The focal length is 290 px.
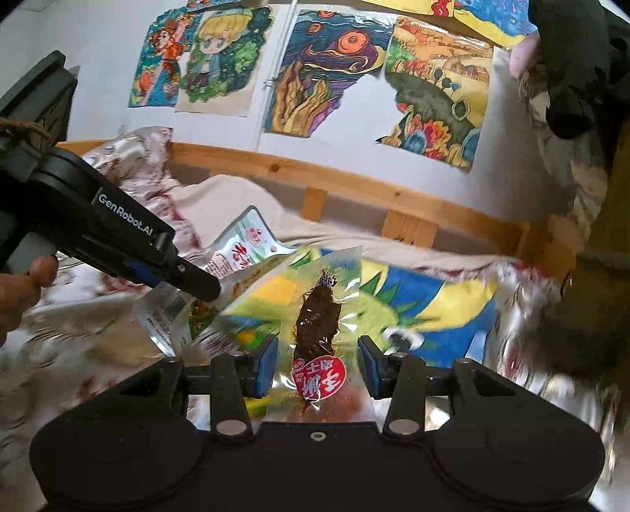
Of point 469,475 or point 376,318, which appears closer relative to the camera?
point 469,475

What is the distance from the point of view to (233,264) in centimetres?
23.0

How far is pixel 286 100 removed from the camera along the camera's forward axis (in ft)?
2.131

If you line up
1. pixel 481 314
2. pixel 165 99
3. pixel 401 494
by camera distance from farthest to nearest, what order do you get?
pixel 165 99, pixel 481 314, pixel 401 494

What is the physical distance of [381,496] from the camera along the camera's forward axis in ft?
0.124

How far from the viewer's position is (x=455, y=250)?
0.619 meters

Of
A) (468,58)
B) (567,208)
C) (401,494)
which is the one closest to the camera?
(401,494)

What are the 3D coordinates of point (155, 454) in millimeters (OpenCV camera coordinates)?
(-31, 35, 42)

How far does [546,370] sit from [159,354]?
44.5cm

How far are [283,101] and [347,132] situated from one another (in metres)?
0.185

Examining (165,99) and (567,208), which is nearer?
(567,208)

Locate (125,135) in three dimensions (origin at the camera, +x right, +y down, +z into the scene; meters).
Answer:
(-0.462, -0.326, 0.534)

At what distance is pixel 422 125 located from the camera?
1.976 ft

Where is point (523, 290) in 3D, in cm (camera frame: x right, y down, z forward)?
(29.5, 2.7, 35.1)

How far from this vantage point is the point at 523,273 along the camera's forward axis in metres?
0.423

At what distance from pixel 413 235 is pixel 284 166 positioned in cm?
33.0

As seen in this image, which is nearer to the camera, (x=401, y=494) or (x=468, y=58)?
(x=401, y=494)

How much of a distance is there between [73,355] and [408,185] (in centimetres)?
70.7

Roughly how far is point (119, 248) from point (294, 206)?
1.860 feet

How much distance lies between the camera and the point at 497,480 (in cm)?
3.5

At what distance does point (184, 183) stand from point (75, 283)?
0.489m

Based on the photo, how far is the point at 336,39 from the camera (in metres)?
0.567

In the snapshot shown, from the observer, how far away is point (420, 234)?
0.622 metres
